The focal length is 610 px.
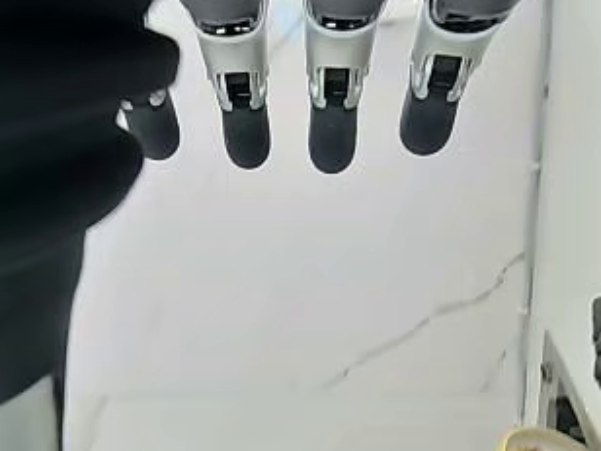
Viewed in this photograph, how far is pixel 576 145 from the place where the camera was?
69.4 cm

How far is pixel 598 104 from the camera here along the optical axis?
0.626 meters

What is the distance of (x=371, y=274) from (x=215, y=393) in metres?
0.346

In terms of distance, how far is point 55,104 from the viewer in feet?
0.190

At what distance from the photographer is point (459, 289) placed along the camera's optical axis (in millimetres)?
880

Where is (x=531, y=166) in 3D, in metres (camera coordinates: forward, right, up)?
(0.795, 0.295, 0.073)

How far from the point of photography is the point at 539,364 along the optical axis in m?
0.841

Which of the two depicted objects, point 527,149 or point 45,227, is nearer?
point 45,227

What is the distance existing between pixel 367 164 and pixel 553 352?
12.96 inches

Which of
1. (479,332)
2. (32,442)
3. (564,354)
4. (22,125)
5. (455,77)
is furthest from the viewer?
(479,332)

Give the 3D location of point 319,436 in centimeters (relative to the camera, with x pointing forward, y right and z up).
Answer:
(103.2, 3.1, -36.3)

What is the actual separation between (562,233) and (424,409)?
0.391 metres

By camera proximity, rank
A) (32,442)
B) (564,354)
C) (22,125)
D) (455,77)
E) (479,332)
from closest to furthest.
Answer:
(22,125), (32,442), (455,77), (564,354), (479,332)

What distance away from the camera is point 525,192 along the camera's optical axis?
80.9 cm

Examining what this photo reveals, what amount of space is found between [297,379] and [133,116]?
2.840 feet

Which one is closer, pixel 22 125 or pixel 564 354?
pixel 22 125

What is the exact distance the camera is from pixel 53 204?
6.3cm

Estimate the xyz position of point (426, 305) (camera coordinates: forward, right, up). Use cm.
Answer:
(89.7, 18.4, -12.0)

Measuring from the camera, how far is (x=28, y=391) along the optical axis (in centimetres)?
7.3

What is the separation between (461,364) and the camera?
0.935 metres

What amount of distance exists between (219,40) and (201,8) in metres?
0.022

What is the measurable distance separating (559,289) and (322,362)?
1.231 feet

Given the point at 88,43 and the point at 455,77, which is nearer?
the point at 88,43
